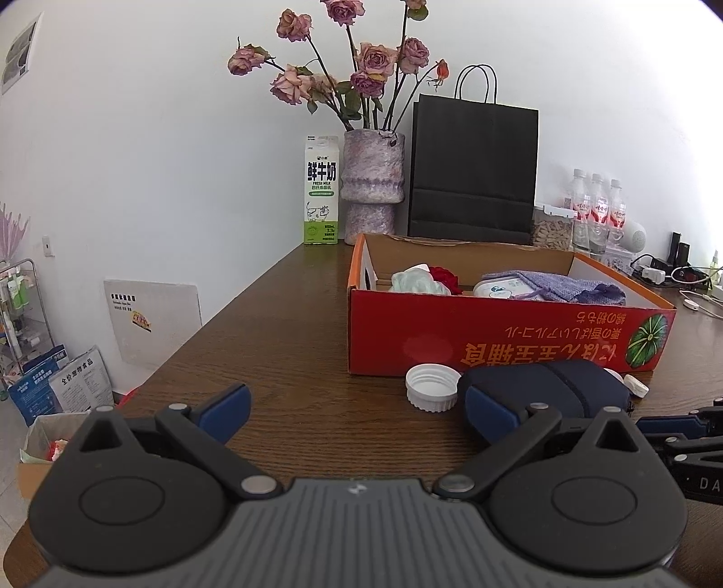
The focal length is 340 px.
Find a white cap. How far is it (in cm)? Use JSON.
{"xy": [430, 382], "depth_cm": 23.0}
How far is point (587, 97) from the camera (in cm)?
58.1
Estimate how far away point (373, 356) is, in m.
0.251
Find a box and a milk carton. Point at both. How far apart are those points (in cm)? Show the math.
Box: pixel (395, 331), depth ≈ 24.1 cm
Milk carton: pixel (322, 149), depth ≈ 64.2 cm
Offset in the image plane ≈ 34.9 cm
Depth offset = 64.2 − 24.1 = 40.1 cm
Straight-line distance = √(offset in the image plane² + depth offset²) = √(34.9² + 40.1²) = 53.2 cm
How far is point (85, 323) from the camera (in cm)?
102.6
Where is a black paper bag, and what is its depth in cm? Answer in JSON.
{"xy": [473, 152], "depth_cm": 59.6}
